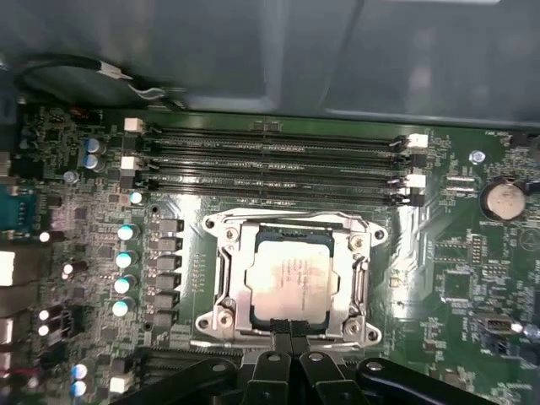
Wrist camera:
- viewer distance to the socket located at x=221, y=279: 18.5 cm.
- the point at x=147, y=175 depth from viewpoint: 18.4 cm.
- estimated depth of the point at x=84, y=249: 19.1 cm.
- the point at x=521, y=175 depth estimate: 18.7 cm.
- distance between the point at x=521, y=175 and the socket located at x=221, y=279: 17.9 cm.
- lens-to-point at x=223, y=164 distance: 19.0 cm.
- the point at x=494, y=197 range from camera: 18.1 cm.
